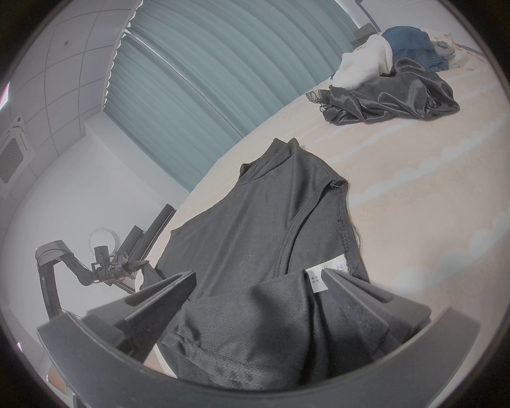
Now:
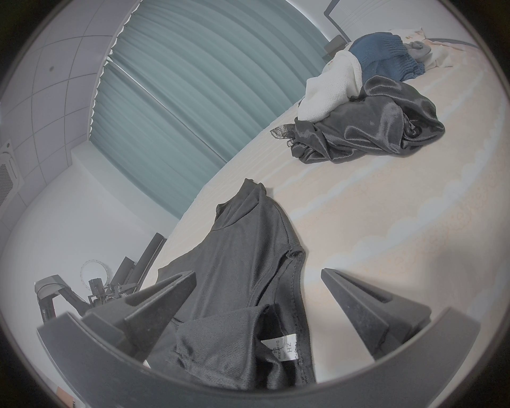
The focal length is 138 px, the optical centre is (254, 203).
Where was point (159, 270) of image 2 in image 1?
[172, 232]
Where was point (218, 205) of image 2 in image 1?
[243, 165]
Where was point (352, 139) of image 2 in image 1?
[385, 103]
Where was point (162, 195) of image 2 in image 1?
[176, 167]
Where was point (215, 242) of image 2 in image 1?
[240, 194]
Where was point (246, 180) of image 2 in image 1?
[275, 140]
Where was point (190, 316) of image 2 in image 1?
[211, 263]
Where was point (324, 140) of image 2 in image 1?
[358, 104]
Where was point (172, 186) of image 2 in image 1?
[186, 159]
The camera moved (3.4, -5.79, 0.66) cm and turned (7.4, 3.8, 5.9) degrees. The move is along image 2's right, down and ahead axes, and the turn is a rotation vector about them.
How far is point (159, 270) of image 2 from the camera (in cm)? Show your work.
In image 1: (172, 232)
Lens distortion: too large to triangulate
Estimated depth: about 49.0 cm
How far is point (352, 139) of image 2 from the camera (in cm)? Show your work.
In image 1: (385, 103)
Lens distortion: too large to triangulate
Estimated depth: about 13.4 cm
